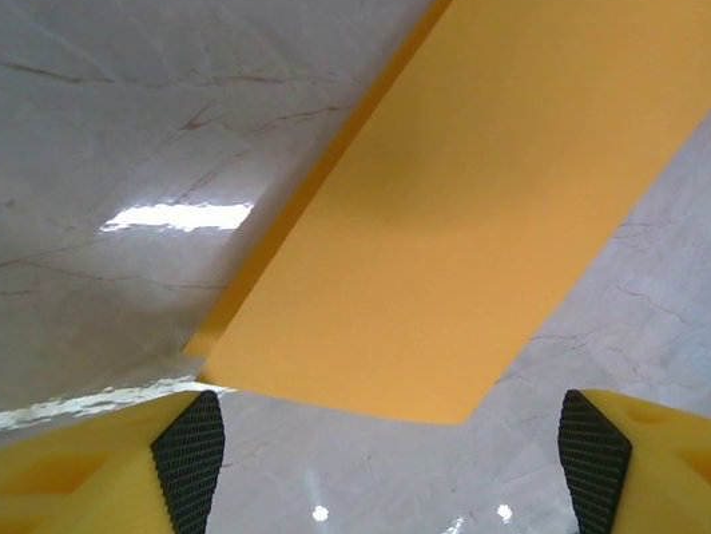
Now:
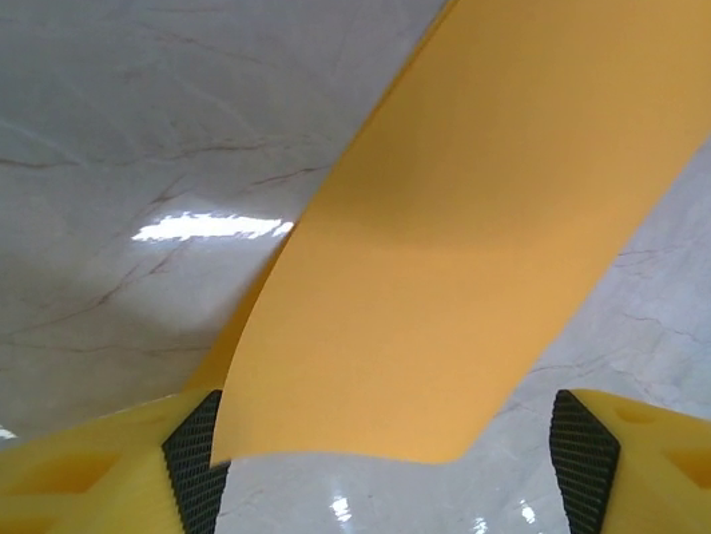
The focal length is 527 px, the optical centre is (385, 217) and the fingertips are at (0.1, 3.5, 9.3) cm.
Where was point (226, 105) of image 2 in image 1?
[258, 33]
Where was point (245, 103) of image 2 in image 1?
[276, 34]
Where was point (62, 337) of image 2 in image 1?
[86, 263]
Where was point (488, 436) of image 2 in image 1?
[486, 404]
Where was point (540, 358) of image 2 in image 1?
[539, 327]
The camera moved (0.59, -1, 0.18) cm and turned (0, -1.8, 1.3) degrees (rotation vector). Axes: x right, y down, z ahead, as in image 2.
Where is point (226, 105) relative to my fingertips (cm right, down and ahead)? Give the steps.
In image 1: (258, 33)
Lens distortion: small
Without the rotation = (258, 33) rotated by (0, 1.8, -1.3) degrees = (271, 37)
Disparity in y = 37 - 105 = -68 px
Pixels from centre = 37 - 217 = -180 px
Depth = (focal length · move down - pixels from centre · move ahead) / disparity = (527 · (-1) - (-180) · 0.18) / (-68) = (-527 - (-32.4)) / (-68) = -494.6 / (-68) = 7.3 cm
Right of the camera = (x - centre x) · depth / focal length = (226 - 385) · 7.3 / 527 = -2.2 cm
Down from the camera = (y - centre y) · depth / focal length = (105 - 217) · 7.3 / 527 = -1.6 cm
From the fingertips = (right, down, depth) - fingertips = (-2.2, -1.6, 7.3) - (0.1, 3.5, 9.3) = (-2.3, -5.1, -2.0) cm
Between the fingers? no
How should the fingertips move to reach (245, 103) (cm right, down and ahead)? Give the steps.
In image 1: (276, 34)
Lens distortion: small
Without the rotation = (276, 34) rotated by (0, 1.8, -1.3) degrees = (289, 37)
Disparity in y = 37 - 103 = -66 px
Pixels from centre = 37 - 217 = -180 px
Depth = (focal length · move down - pixels from centre · move ahead) / disparity = (527 · (-1) - (-180) · 0.18) / (-66) = (-527 - (-32.4)) / (-66) = -494.6 / (-66) = 7.5 cm
Right of the camera = (x - centre x) · depth / focal length = (245 - 385) · 7.5 / 527 = -2.0 cm
Down from the camera = (y - centre y) · depth / focal length = (103 - 217) · 7.5 / 527 = -1.6 cm
From the fingertips = (right, down, depth) - fingertips = (-2.0, -1.6, 7.5) - (0.1, 3.5, 9.3) = (-2.1, -5.1, -1.8) cm
Between the fingers? no
